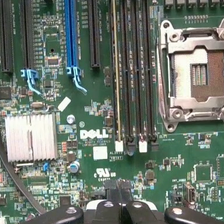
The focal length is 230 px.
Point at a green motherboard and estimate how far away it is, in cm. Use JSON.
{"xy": [91, 166], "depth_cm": 21.7}
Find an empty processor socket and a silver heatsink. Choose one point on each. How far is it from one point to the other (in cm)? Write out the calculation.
Empty processor socket: pixel (201, 76), depth ~ 21.0 cm
Silver heatsink: pixel (30, 137), depth ~ 21.0 cm
Offset across the image ~ 16.7 cm
Depth offset = 21.0 - 21.0 = 0.0 cm
Straight-line distance = sqrt(offset across the image**2 + depth offset**2) = sqrt(16.7**2 + 0.0**2) = 16.7 cm
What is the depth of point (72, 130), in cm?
21.6
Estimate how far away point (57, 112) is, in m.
0.216
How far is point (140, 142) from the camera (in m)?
0.199
